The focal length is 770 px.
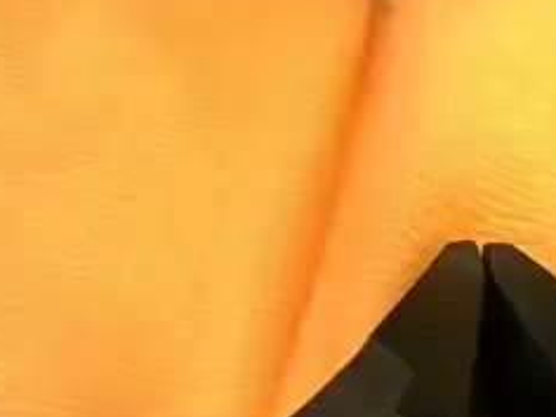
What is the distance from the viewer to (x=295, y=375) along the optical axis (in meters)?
0.125

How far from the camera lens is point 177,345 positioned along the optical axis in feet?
0.440

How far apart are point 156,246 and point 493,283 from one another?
0.233ft

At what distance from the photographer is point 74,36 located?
6.42 inches

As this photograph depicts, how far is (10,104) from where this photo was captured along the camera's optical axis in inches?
6.12

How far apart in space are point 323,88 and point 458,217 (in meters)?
0.054

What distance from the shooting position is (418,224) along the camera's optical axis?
0.111 meters

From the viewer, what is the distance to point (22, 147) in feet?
0.498

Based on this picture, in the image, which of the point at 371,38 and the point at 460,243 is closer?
the point at 460,243

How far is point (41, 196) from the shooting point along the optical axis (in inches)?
5.81

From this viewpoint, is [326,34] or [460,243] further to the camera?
[326,34]

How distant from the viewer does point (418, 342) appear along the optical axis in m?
0.074

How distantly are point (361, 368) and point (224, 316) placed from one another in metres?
0.067

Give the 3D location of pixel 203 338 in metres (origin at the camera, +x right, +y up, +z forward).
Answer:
(-0.012, -0.021, 0.134)

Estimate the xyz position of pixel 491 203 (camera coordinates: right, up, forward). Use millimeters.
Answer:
(31, 1, 108)

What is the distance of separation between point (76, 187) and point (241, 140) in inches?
1.23

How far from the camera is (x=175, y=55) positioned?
0.162 m

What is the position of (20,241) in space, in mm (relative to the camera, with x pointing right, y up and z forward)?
(-44, -5, 144)

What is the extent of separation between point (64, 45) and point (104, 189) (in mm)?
34

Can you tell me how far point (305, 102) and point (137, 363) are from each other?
58 millimetres
